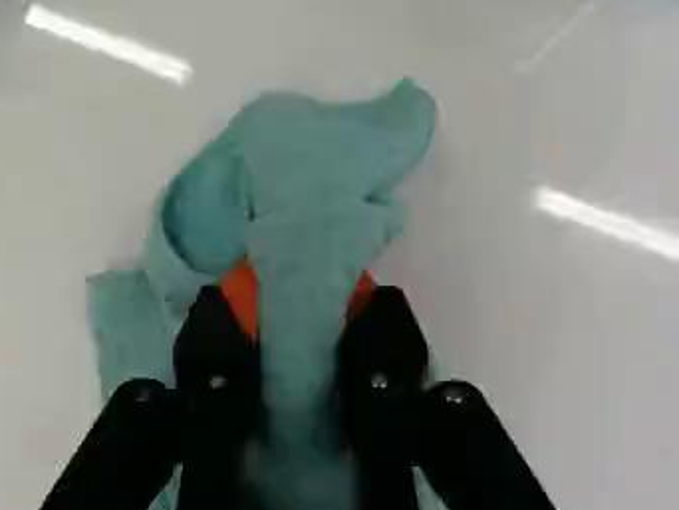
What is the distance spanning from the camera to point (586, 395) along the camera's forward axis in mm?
219

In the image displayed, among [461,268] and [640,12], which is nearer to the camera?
[461,268]

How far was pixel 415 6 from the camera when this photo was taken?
9.32 inches

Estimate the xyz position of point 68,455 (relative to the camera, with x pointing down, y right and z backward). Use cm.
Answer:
(8.1, -11.0, -19.4)

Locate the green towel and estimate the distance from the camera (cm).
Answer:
(316, 177), 14.8 cm

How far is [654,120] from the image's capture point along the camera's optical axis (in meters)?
0.240

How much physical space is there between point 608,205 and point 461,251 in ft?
0.242

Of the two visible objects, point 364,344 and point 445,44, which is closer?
point 364,344

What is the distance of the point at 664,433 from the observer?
0.720 ft

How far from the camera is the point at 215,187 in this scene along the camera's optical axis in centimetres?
16.3

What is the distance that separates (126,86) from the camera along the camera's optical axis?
0.216 m

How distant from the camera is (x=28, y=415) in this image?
0.638 ft

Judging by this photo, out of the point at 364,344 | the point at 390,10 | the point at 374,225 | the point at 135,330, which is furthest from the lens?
the point at 390,10

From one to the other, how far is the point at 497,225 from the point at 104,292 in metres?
0.174

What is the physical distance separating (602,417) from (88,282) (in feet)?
0.737

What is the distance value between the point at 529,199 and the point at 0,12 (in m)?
0.280

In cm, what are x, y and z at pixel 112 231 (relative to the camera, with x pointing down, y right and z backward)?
(-1.1, -10.3, -20.7)

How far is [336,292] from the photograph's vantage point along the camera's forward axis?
0.127 meters
